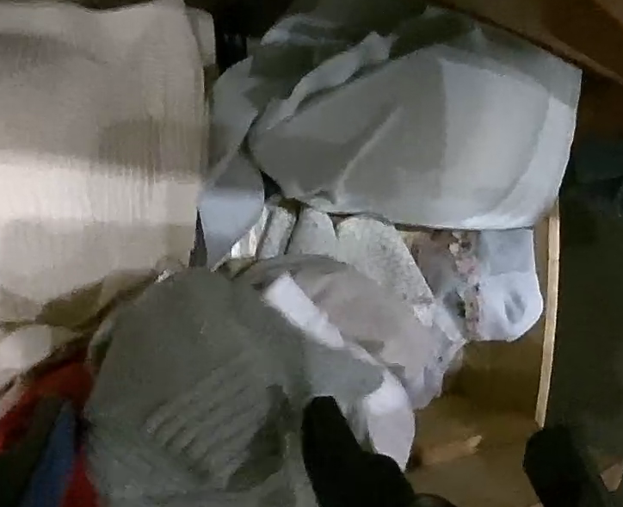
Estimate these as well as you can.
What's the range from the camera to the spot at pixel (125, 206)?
~7.3 inches
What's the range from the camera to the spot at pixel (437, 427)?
~11.2 inches
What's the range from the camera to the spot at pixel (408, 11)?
~8.7 inches
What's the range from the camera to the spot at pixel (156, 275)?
~7.6 inches
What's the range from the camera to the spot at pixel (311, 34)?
~8.9 inches
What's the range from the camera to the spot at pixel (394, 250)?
~10.6 inches
